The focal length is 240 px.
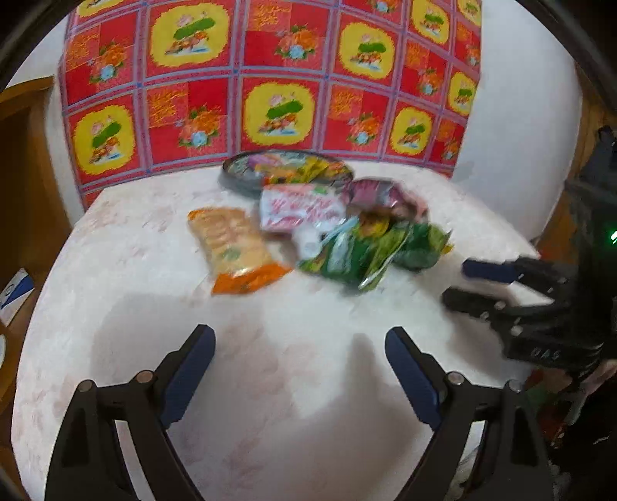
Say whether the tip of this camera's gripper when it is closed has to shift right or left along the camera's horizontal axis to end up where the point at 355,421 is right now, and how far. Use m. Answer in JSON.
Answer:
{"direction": "right", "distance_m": 0.028}

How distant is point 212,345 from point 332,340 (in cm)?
6.7

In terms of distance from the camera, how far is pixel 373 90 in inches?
13.03

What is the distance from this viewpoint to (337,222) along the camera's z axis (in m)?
0.183

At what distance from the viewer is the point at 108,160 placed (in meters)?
0.260

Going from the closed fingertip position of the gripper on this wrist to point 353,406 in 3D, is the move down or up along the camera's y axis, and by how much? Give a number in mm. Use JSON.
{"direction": "down", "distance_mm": 38}

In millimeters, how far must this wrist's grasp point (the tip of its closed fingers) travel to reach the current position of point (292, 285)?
35

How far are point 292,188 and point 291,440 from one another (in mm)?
191

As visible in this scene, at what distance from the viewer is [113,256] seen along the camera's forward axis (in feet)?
0.527

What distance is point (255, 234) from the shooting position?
16.5 cm

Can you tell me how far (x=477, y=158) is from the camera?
522 millimetres

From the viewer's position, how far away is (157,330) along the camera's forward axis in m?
0.120

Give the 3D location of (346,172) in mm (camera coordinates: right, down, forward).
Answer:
(62, -116, 286)

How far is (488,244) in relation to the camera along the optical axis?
0.775 ft

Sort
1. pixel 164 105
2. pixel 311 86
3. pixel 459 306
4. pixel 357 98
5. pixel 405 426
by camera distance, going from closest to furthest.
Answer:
1. pixel 405 426
2. pixel 459 306
3. pixel 164 105
4. pixel 311 86
5. pixel 357 98

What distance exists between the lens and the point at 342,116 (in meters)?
0.357

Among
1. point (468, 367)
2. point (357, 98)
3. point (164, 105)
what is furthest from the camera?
point (357, 98)

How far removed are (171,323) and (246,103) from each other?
1.075 ft

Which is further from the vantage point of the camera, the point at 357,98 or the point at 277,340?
the point at 357,98

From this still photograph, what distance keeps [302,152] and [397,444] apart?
388 millimetres

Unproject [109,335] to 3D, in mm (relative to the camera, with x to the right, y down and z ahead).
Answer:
(-120, 47, 109)

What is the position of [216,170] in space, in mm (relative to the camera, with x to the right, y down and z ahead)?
(-120, -136, 315)

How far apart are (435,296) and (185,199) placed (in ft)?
0.883

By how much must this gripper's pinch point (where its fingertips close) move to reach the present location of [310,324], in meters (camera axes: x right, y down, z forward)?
(0.007, 0.002, 0.007)

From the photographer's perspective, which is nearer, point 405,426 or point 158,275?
point 405,426

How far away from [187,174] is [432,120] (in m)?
0.514

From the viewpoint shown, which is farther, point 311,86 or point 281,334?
point 311,86
